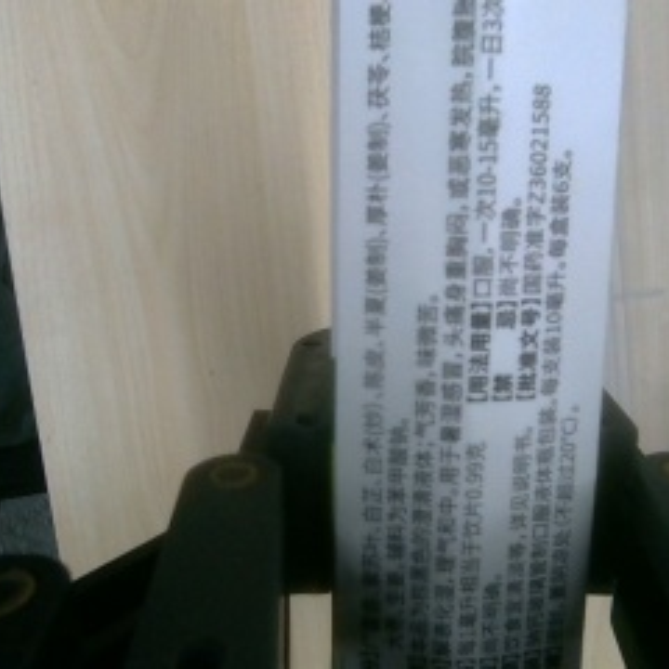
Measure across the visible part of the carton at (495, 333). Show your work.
Actual size ~ 3.2 cm
Edges: (332, 331), (606, 336)
Size in pixels = sqrt((606 - 332)**2 + (336 - 331)**2) = 274 px
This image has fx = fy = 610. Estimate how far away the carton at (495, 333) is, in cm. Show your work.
Distance = focal length * actual size / size in pixels = 610 * 3.2 / 274 = 7.1 cm
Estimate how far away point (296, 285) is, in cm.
26.7
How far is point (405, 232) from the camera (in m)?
0.066
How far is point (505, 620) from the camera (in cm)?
7.6
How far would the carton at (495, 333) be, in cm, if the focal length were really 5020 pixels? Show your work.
Distance = focal length * actual size / size in pixels = 5020 * 3.2 / 274 = 58.6 cm
